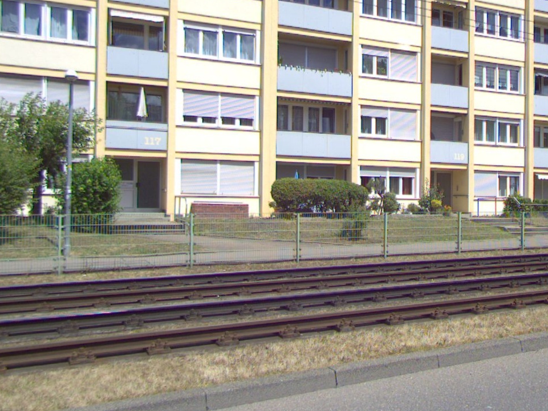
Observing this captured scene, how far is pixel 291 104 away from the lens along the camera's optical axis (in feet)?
82.3

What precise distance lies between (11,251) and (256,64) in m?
12.8

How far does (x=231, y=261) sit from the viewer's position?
12.8m

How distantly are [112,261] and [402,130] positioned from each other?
54.9 ft

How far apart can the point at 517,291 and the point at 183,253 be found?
7.47 metres

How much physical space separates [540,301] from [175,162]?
54.4ft

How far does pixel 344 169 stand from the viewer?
24.9m

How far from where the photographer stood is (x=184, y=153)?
2266 centimetres

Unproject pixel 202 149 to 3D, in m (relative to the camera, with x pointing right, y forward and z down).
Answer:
(-2.77, 22.81, -2.17)

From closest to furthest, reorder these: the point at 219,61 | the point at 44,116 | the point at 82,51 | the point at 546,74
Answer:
1. the point at 44,116
2. the point at 82,51
3. the point at 219,61
4. the point at 546,74

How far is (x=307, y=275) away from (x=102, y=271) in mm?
4150

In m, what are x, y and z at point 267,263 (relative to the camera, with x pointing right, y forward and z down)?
(-0.12, 12.71, 1.25)

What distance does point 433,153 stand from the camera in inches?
1016

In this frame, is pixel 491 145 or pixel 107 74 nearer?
pixel 107 74

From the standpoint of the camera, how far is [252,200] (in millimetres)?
23416

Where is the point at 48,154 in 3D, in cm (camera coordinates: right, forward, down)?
(-647, 1723, -143)

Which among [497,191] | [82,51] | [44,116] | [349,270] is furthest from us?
[497,191]

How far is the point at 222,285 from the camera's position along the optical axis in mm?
9514

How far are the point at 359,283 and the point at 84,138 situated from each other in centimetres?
1069

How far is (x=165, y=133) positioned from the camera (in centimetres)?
2214

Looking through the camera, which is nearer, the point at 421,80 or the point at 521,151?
the point at 421,80

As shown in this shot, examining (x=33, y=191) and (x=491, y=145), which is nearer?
(x=33, y=191)

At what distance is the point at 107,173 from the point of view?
55.3ft
